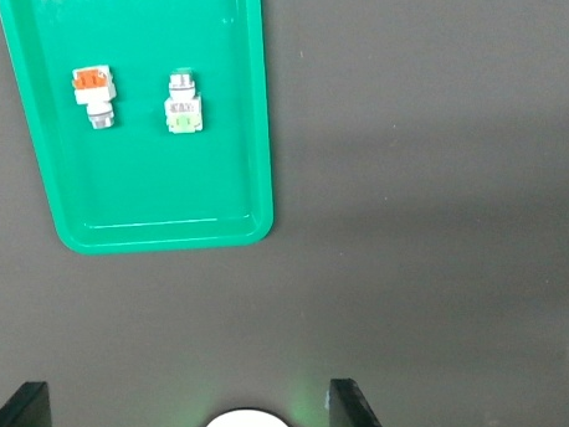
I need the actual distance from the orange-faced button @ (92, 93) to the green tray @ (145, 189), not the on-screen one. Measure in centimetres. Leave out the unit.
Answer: 12.9
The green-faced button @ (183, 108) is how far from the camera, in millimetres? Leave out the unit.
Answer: 517
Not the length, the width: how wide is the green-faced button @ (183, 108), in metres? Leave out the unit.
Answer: 0.037
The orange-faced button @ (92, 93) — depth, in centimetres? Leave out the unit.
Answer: 51.6
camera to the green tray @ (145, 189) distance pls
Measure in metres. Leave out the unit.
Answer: 0.588
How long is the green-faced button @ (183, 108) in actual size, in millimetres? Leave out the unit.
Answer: 64
